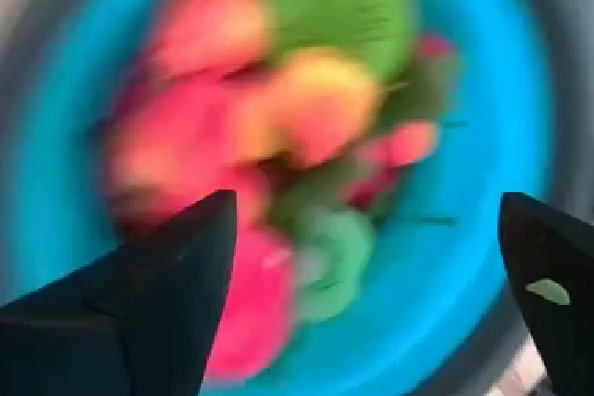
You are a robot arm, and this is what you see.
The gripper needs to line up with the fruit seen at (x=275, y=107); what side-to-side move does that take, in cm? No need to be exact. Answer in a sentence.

The left/right displacement of the fruit seen at (x=275, y=107) relative to the tool tip is 2 cm left.

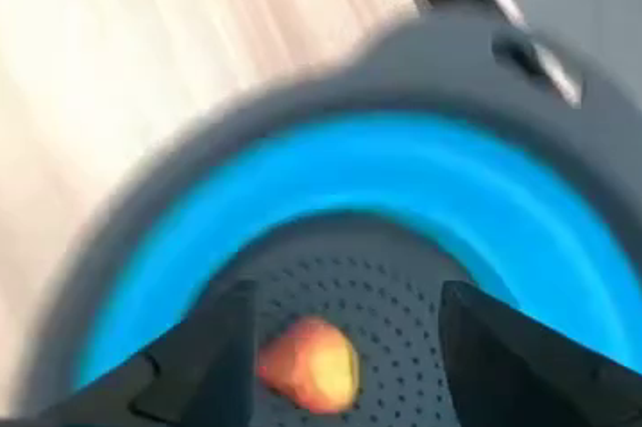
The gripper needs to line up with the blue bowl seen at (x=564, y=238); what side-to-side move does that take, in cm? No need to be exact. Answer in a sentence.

The left/right displacement of the blue bowl seen at (x=564, y=238) relative to the tool tip is 8 cm right.

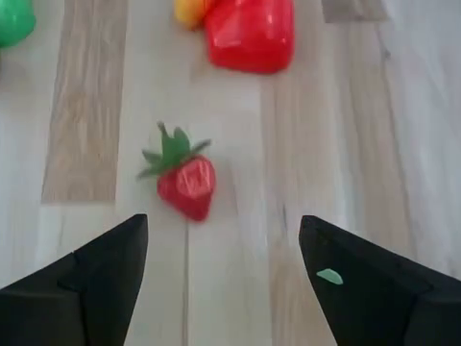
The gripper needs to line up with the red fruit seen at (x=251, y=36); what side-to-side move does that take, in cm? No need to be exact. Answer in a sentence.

The left/right displacement of the red fruit seen at (x=251, y=36) relative to the tool tip is 2 cm right.

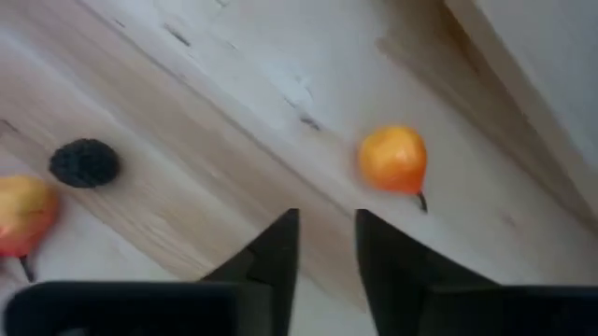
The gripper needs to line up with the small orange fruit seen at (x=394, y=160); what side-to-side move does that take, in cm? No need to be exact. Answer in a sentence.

The left/right displacement of the small orange fruit seen at (x=394, y=160) relative to the tool tip is 3 cm right.

